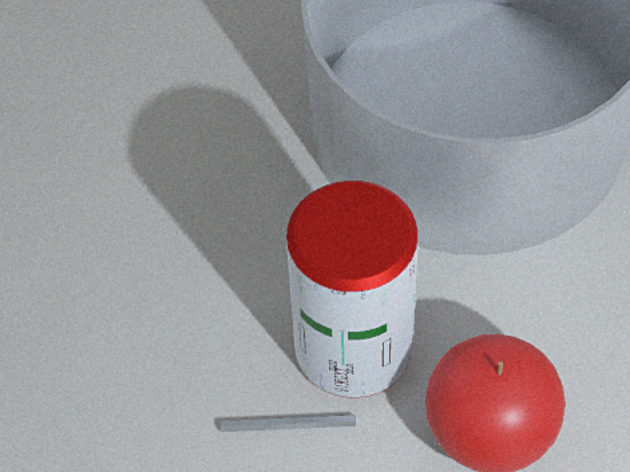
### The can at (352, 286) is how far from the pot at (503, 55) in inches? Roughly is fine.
My estimate is 11 in.

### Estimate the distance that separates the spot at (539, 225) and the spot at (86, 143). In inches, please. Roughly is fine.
Looks like 11 in.

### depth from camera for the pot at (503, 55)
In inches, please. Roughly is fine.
It's roughly 40 in from the lens.

